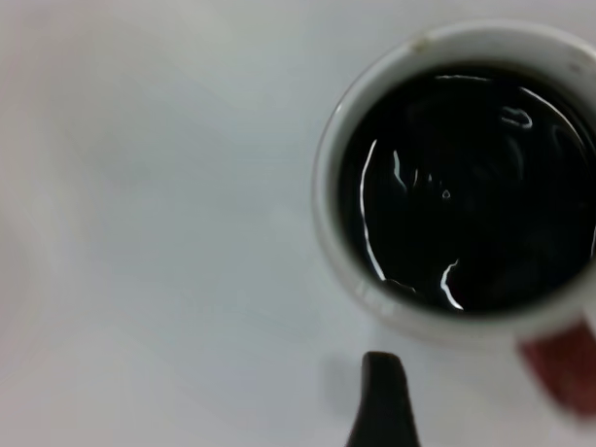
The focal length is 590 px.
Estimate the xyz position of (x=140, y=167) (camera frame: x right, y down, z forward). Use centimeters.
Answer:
(-6.9, -2.5, 26.0)

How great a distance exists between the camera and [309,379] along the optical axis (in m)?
0.243

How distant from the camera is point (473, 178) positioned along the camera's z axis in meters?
0.233

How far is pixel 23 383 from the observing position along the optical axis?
0.873 ft

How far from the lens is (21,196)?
270mm

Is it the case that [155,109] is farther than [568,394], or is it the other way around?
[155,109]

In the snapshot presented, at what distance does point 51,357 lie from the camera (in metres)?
0.264

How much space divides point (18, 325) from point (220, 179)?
0.374 feet

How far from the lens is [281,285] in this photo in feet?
0.805

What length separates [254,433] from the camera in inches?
9.72

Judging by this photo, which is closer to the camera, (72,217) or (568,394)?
(568,394)

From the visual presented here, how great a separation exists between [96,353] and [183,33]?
14.5 cm

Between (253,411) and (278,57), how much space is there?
149 mm

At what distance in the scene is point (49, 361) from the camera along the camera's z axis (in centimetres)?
26.4

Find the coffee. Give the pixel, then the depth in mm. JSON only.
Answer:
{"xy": [469, 188], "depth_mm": 233}

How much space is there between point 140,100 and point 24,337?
11.9 centimetres

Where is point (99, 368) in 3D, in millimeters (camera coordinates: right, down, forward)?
(-87, 64, 260)

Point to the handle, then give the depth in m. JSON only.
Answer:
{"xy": [570, 369], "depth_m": 0.227}

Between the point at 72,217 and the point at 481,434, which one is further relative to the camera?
the point at 72,217
